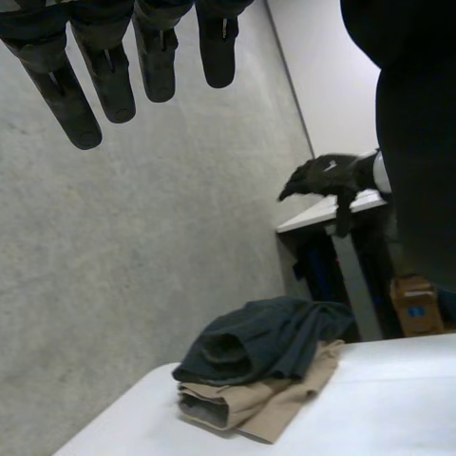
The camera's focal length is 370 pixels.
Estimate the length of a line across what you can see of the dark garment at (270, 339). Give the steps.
Physical span ≈ 25.9 cm
Edge pixels: (191, 347), (342, 333)
Span in pixels = √((342 − 191)² + (347 − 333)²) = 152 px
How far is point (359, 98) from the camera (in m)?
2.319
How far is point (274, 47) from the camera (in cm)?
249.1
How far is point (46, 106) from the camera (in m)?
0.820
